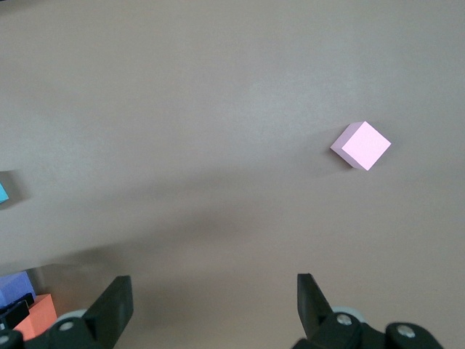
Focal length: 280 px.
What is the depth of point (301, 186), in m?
0.546
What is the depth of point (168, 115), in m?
0.540
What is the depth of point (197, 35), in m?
0.519
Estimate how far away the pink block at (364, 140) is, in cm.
47.5
